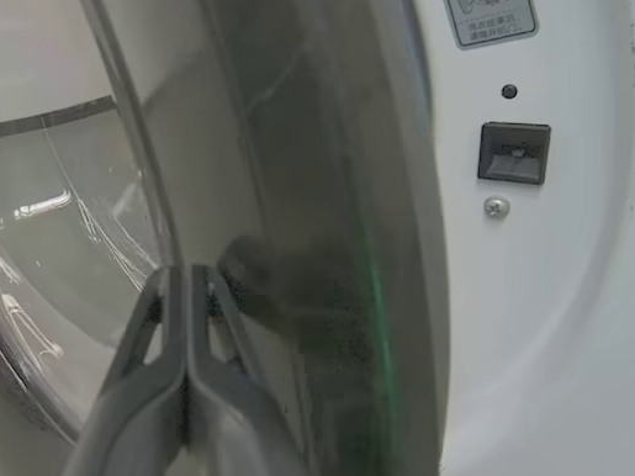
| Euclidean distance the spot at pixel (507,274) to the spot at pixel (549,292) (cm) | 1.6 |
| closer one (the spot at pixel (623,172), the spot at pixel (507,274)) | spot at pixel (623,172) |
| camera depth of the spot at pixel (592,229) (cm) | 24.5 |
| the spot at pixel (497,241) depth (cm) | 26.5 |
